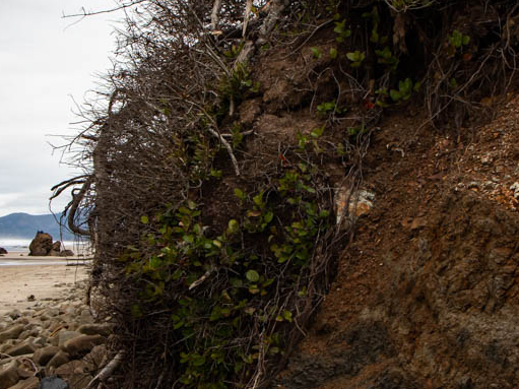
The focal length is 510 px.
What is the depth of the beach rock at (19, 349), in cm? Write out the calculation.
Opposite edges: (4, 352), (34, 347)
Real size ≈ 33.3 cm
Apparent size = sqrt((34 - 4)^2 + (352 - 347)^2) = 30 px
Distance = focal length * real size / apparent size = 510 * 33.3 / 30 = 566.1 cm
